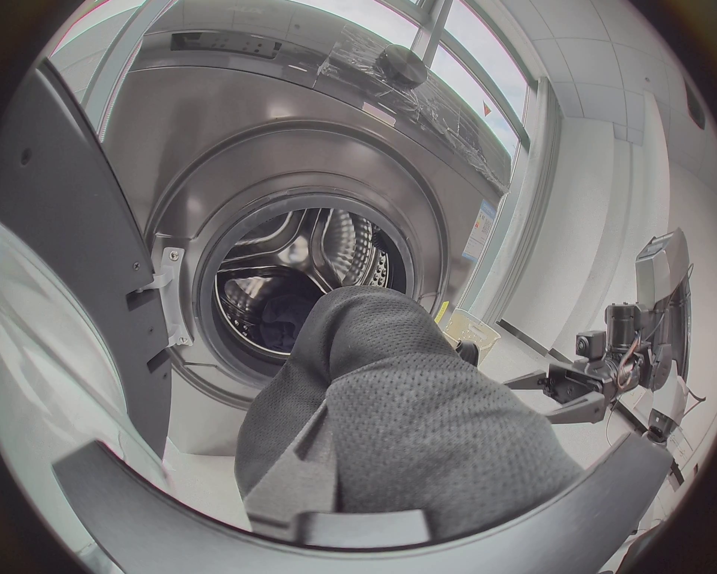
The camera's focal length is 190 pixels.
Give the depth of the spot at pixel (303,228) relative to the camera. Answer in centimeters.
About 46.5 cm.
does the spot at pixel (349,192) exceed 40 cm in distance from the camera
No.
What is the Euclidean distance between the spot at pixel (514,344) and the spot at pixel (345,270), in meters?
About 2.060 m.
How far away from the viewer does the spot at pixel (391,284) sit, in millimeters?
About 356 mm.
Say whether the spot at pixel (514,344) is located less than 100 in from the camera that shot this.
Yes.
